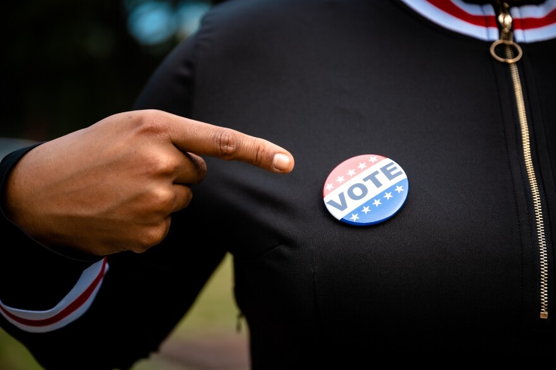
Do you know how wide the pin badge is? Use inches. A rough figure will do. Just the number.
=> 2
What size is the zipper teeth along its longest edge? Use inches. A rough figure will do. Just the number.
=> 7
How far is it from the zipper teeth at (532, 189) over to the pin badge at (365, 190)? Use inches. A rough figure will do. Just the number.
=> 4
